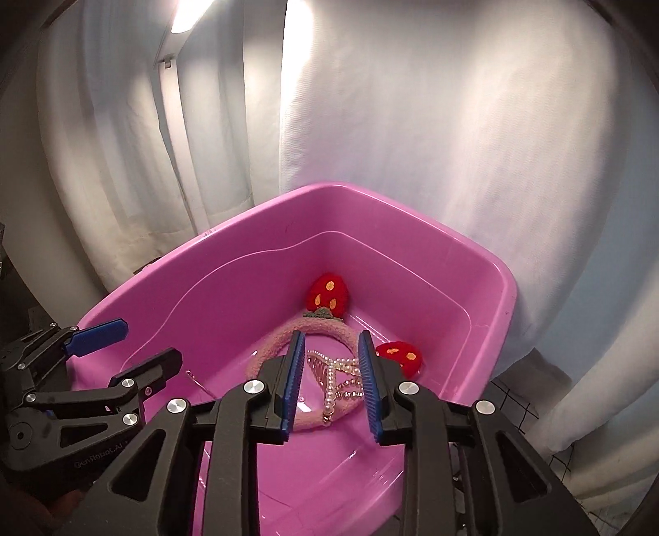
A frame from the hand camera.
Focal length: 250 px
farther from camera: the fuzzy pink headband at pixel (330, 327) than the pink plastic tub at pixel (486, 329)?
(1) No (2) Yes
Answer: 2
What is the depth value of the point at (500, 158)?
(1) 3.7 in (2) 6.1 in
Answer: 2
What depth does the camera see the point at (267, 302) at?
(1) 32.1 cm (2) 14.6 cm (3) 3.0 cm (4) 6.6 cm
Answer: 1
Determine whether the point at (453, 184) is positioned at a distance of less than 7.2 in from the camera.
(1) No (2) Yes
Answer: 1
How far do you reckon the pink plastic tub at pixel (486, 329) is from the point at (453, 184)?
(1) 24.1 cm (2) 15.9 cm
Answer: 2
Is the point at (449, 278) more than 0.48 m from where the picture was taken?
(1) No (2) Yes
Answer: 1
